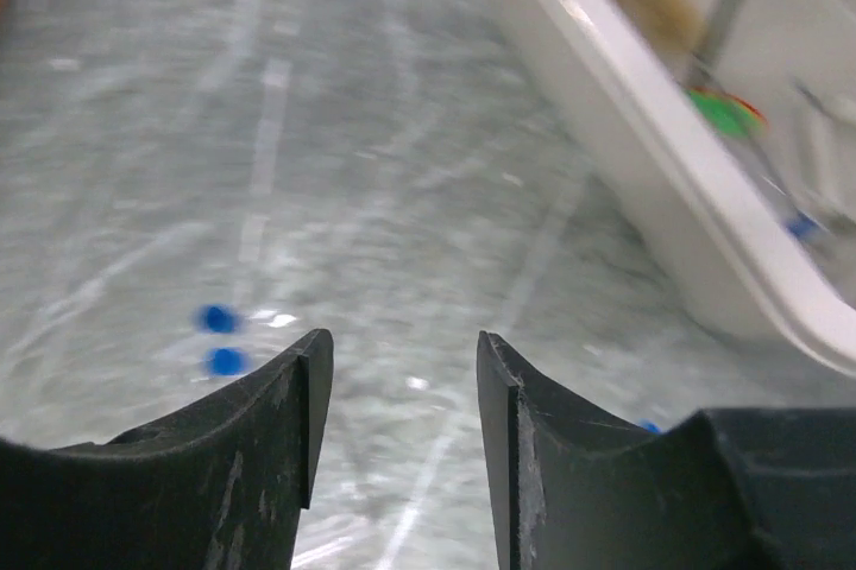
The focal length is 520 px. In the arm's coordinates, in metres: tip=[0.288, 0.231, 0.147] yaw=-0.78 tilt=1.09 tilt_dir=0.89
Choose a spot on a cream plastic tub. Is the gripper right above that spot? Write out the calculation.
Cream plastic tub: at (832, 302)
Where the gripper would land: (465, 369)
Offset right in the image ~ 0.112 m
Offset up in the image ~ 0.010 m
Image right, in the arm's axes = (cos(yaw), sin(yaw)) = (cos(-0.78), sin(-0.78)) = (0.711, -0.703)
Image up, in the arm's axes = (-sin(yaw), cos(yaw)) = (0.703, 0.711)
Move = offset right * image right + offset up * image up = 0.112 * (0.711, -0.703) + 0.010 * (0.703, 0.711) = (0.087, -0.072) m
New position = tip + move = (0.288, 0.231) + (0.087, -0.072) = (0.375, 0.159) m
Distance to move = sqrt(0.087**2 + (-0.072)**2) = 0.113 m
Lined up (within 0.02 m)? 0.113 >= 0.02, so no
